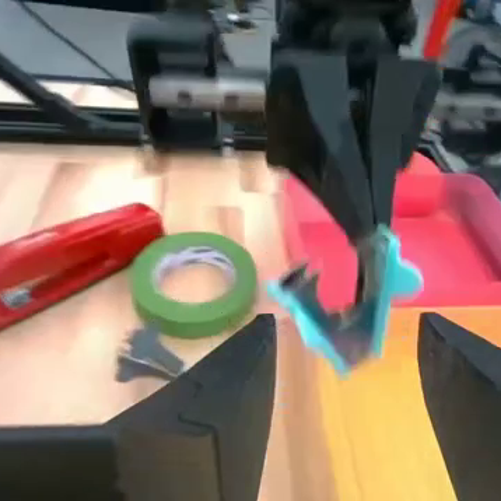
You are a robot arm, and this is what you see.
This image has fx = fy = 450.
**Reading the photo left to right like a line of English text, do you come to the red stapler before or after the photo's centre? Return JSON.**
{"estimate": "before"}

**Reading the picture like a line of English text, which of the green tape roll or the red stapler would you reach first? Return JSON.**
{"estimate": "the red stapler"}

